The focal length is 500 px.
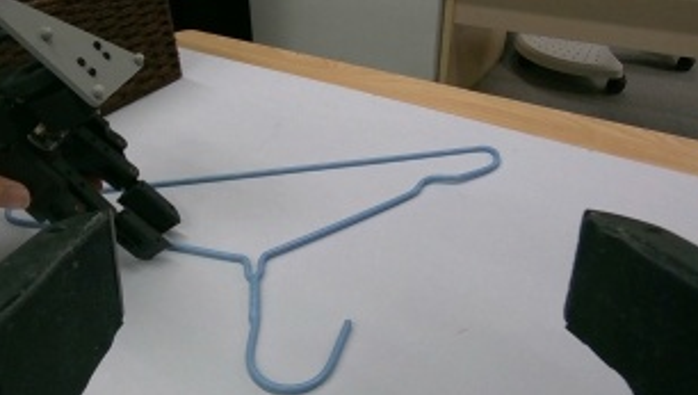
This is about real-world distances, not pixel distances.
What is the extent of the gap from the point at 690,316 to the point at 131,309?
11.08 inches

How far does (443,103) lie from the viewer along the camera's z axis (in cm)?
52.0

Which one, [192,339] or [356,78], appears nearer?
[192,339]

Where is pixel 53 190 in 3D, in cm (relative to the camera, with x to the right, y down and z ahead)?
(-17.2, -0.4, 27.3)

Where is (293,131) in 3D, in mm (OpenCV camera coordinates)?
(-52, -60, 451)

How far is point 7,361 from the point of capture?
0.056 meters

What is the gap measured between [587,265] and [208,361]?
21.6 cm

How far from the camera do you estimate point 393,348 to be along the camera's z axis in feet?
0.873

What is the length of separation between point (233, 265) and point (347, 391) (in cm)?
11.3

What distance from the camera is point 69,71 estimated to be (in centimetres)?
23.8

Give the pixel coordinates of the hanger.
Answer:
(254,268)

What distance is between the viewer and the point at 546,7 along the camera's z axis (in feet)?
4.495

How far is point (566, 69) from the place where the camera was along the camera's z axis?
175.8cm

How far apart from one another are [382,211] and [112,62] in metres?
0.199

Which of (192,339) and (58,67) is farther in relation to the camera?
(192,339)

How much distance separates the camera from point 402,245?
12.94 inches

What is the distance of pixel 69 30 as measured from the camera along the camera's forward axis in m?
0.246
